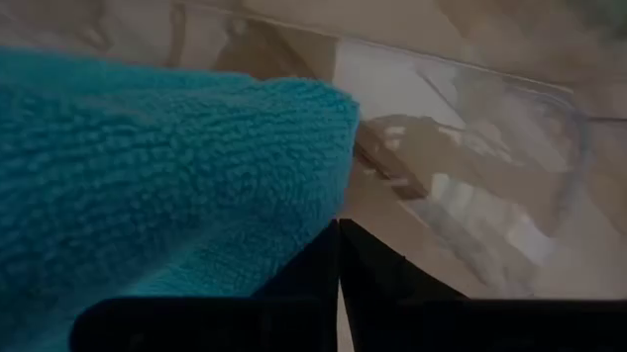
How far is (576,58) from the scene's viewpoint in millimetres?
95

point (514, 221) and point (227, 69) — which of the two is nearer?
point (227, 69)

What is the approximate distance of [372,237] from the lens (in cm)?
8.6

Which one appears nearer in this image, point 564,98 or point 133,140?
point 133,140

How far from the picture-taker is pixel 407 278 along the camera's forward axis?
64 millimetres

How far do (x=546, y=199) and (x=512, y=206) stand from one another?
1.2 centimetres

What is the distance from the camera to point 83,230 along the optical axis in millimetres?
75

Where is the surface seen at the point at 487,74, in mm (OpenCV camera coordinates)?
(51, -30, 94)

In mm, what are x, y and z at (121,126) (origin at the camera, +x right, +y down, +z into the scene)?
(-44, -12, 73)

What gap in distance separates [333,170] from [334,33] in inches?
1.50

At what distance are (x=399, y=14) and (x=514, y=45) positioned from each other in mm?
36

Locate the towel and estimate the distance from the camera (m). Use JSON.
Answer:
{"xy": [291, 225], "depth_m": 0.099}

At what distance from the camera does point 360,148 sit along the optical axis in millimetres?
98

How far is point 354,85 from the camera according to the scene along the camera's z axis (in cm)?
9.1

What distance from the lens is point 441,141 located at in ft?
0.32

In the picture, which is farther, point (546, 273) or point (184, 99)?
point (546, 273)

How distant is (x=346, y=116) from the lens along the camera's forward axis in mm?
91
